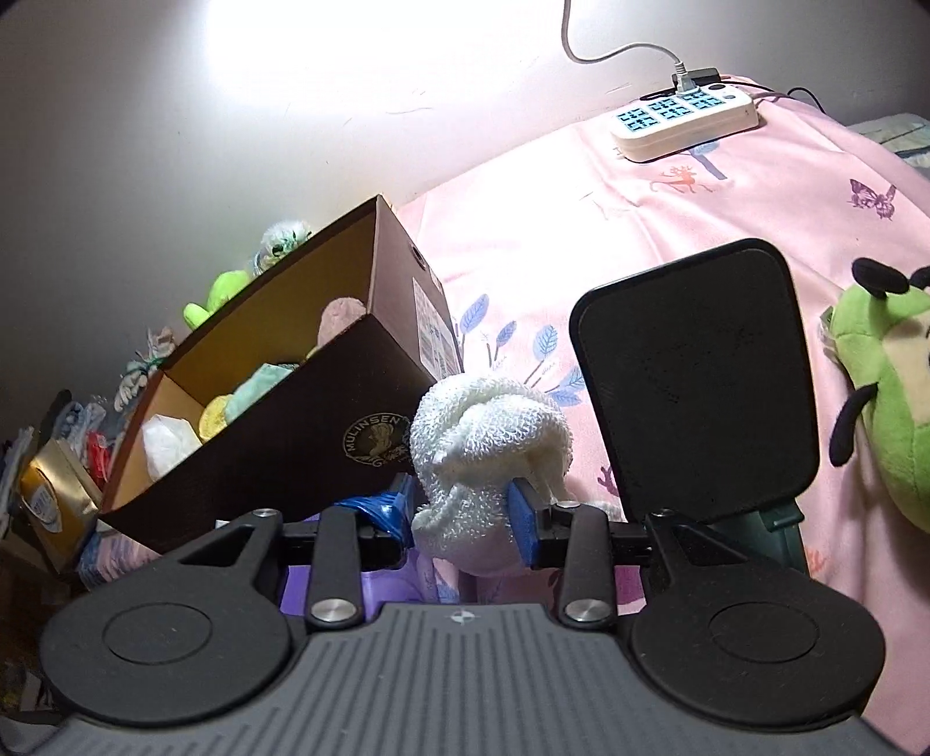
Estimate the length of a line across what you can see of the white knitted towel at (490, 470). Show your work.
Actual span ≈ 8.6 cm
Opposite edges: (490, 376), (490, 575)
Apparent span = 575 - 376 = 199 px
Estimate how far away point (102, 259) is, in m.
0.646
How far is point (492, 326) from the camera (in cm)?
33.9
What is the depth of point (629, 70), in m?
0.476
